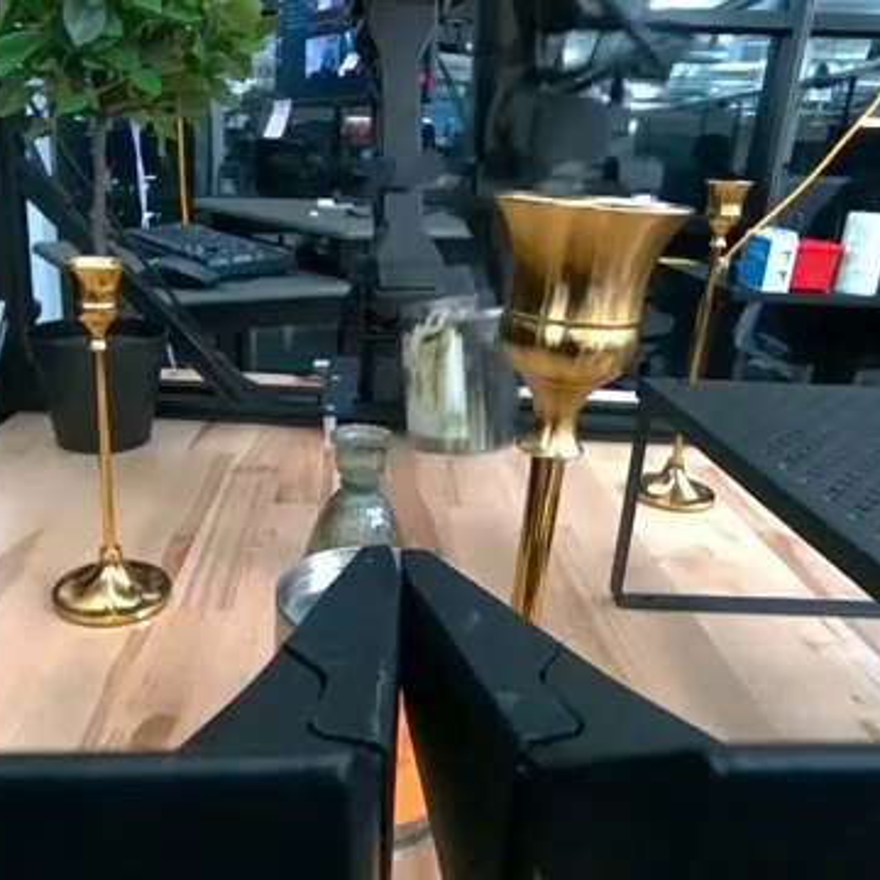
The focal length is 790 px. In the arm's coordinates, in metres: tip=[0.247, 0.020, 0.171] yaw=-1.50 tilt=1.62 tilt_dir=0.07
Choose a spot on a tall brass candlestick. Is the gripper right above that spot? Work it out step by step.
Tall brass candlestick: pixel (108, 595)
Spot straight below the gripper: below the picture
Offset right in the picture ≈ -0.136 m
Offset up in the picture ≈ 0.304 m
Picture right, in the arm's axes = (cos(yaw), sin(yaw)) = (cos(-1.50), sin(-1.50)) = (0.071, -0.997)
Picture up, in the arm's axes = (-sin(yaw), cos(yaw)) = (0.997, 0.071)
Move = offset right × picture right + offset up × picture up = -0.136 × (0.071, -0.997) + 0.304 × (0.997, 0.071) = (0.293, 0.157) m
New position = tip + move = (0.247, 0.020) + (0.293, 0.157) = (0.540, 0.177) m
Length of the move = √(0.293² + 0.157²) = 0.332 m
Lined up (within 0.02 m)? 0.332 ≥ 0.02, so no
